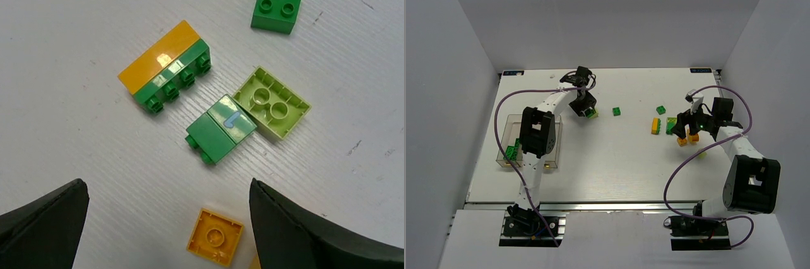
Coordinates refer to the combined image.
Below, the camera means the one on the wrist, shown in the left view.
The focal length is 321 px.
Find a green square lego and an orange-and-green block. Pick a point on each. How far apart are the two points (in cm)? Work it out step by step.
Green square lego: at (278, 4), depth ≈ 23.6 cm
Orange-and-green block: at (165, 66), depth ≈ 22.8 cm
Difference across the image ≈ 9.7 cm
Depth difference = 23.6 − 22.8 = 0.8 cm
Straight-line distance = √(difference across the image² + depth difference²) = √(9.7² + 0.8²) = 9.7 cm
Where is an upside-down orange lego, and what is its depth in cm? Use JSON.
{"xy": [215, 237], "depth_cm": 23.0}
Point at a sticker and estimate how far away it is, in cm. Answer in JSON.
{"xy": [232, 119], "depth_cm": 21.9}
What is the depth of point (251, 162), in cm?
24.6
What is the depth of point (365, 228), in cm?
23.2
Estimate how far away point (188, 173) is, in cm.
25.1
